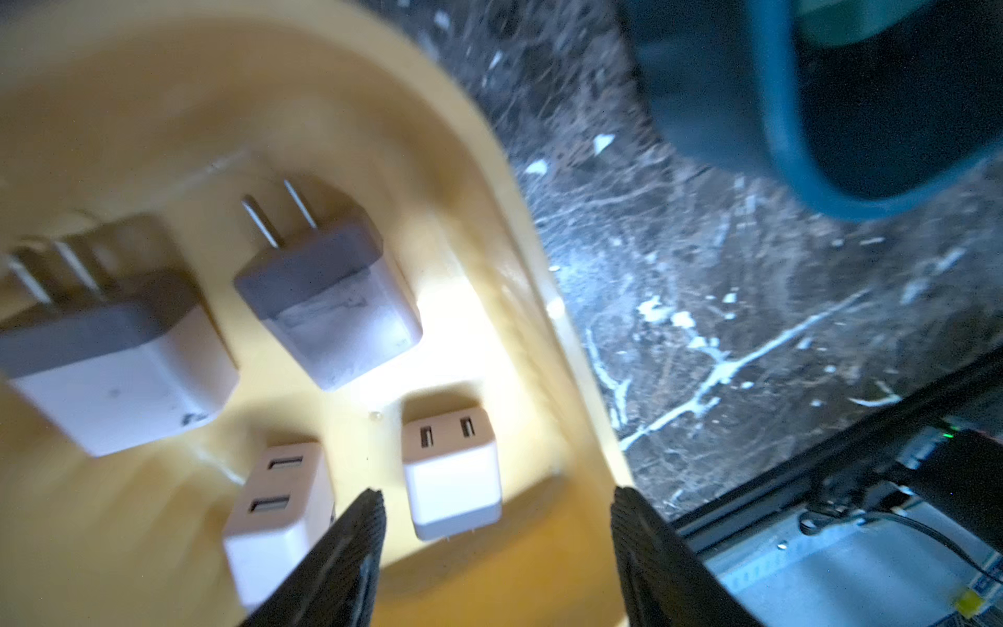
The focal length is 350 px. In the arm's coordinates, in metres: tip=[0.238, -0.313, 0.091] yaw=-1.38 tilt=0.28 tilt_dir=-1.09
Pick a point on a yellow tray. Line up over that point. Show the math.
Yellow tray: at (106, 519)
Where the gripper would land: (454, 368)
Gap right in the image: about -0.117 m
Gap up in the image: about -0.018 m
Image right, in the arm's axes = (cos(yaw), sin(yaw)) = (cos(-1.38), sin(-1.38)) = (0.190, -0.982)
Image up, in the arm's axes = (-sin(yaw), cos(yaw)) = (0.982, 0.190)
Move = gap right * image right + gap up * image up = -0.117 * (0.190, -0.982) + (-0.018) * (0.982, 0.190) = (-0.040, 0.111) m
Goal = tip + move = (0.238, -0.313) + (-0.040, 0.111) = (0.198, -0.202) m
Distance to move = sqrt((-0.040)^2 + 0.111^2) = 0.118 m
Lined up before moving (within 0.02 m)? 0.118 >= 0.02, so no
